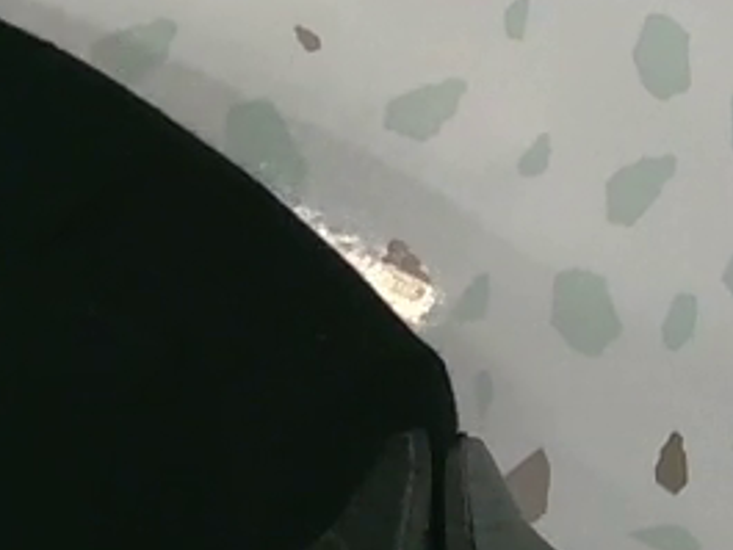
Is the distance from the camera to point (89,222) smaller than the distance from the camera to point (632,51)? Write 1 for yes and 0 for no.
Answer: 1
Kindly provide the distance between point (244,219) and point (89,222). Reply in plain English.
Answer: The 3D distance between point (244,219) and point (89,222) comes to 2.4 cm.
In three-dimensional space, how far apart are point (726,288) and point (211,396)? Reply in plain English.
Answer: The estimated distance from point (211,396) to point (726,288) is 10.2 cm.
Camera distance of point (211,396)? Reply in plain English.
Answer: From the lens, point (211,396) is about 17.7 cm away.
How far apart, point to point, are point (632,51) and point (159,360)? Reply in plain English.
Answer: The vector from point (632,51) to point (159,360) has a length of 10.3 cm.
